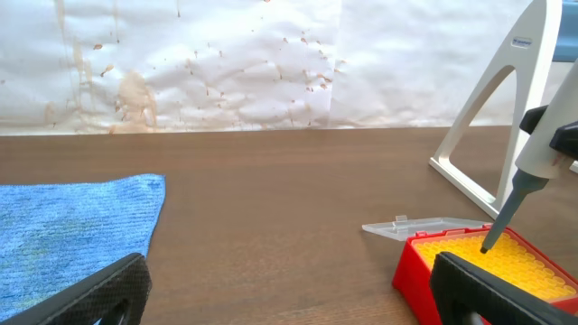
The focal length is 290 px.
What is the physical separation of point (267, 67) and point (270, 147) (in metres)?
0.160

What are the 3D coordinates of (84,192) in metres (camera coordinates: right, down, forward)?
(-0.268, 0.039, 0.390)

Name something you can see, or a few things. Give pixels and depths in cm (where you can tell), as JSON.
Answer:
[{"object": "pipette", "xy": [535, 153], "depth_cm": 21.3}, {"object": "tip box", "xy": [516, 263], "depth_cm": 26.4}, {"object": "white leg", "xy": [521, 143]}]

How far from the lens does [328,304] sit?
27.9 centimetres

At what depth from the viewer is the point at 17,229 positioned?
32.5 centimetres

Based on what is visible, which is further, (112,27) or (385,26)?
(385,26)

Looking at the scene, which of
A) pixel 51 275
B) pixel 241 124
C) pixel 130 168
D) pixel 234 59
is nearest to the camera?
pixel 51 275

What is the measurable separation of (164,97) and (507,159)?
0.569 meters

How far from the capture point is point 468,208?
1.403 ft

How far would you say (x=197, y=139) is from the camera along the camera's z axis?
0.572 m

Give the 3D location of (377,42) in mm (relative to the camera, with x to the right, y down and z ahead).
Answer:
(194, -250, 603)

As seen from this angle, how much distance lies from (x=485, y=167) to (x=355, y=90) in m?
0.293

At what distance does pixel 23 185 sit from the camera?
399 mm

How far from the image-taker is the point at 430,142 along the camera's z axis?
0.632 meters

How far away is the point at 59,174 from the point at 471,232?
1.792 ft

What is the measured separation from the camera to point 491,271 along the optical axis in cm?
25.7

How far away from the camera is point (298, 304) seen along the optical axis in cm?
27.6
